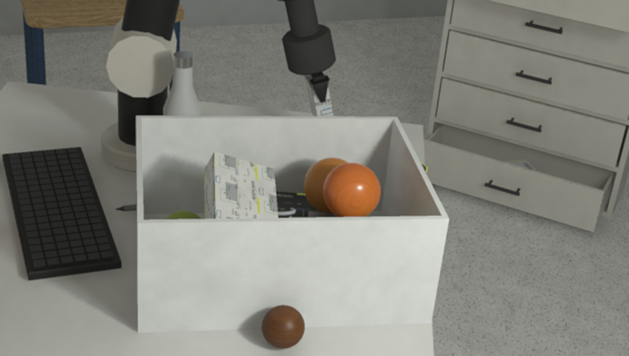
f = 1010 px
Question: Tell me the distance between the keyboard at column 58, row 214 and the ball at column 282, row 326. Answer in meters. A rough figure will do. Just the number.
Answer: 0.4

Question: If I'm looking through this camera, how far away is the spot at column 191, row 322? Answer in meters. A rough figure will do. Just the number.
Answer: 1.3

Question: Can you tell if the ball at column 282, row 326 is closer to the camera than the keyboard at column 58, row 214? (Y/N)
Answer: Y

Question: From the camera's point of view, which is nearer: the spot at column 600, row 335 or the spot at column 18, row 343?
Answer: spot at column 18, row 343

